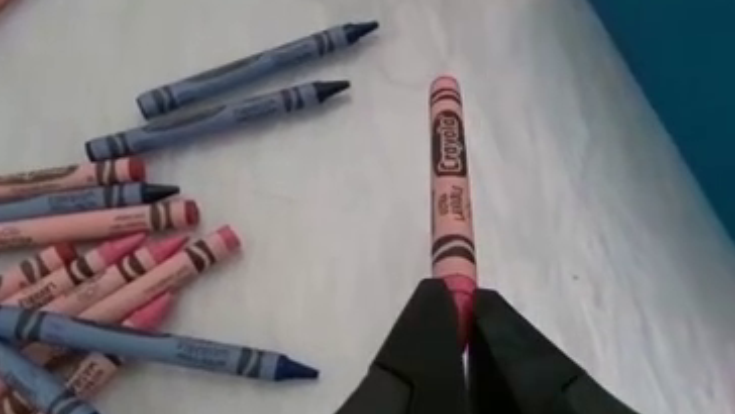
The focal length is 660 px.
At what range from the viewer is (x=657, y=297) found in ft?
0.645

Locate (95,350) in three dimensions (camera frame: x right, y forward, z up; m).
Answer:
(-0.075, 0.183, -0.040)

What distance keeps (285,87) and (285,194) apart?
47 mm

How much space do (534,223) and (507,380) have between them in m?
0.143

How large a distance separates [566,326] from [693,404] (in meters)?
0.041

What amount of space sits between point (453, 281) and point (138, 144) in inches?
6.12

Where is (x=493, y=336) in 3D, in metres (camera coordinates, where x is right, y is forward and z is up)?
(0.016, 0.084, -0.017)

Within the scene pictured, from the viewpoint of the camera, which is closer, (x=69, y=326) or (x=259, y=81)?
(x=69, y=326)

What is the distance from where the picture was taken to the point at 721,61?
186 millimetres

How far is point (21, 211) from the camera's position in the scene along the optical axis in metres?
0.212

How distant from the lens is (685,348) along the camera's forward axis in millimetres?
188

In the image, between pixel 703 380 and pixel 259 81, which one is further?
pixel 259 81

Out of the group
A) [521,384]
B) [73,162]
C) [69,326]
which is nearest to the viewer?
[521,384]

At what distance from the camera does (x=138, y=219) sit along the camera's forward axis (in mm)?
209

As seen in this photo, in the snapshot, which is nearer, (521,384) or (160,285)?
(521,384)

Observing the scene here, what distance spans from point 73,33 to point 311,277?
0.141 meters

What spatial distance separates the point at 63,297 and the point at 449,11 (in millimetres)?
171

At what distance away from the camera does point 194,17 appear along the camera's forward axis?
0.258 meters

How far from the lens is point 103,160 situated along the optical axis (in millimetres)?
223

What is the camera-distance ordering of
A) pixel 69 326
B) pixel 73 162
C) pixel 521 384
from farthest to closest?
pixel 73 162 > pixel 69 326 > pixel 521 384

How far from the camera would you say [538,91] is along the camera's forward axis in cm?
23.6

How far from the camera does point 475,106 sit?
0.234m

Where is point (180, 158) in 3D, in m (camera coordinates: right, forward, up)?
(-0.064, 0.227, 0.017)
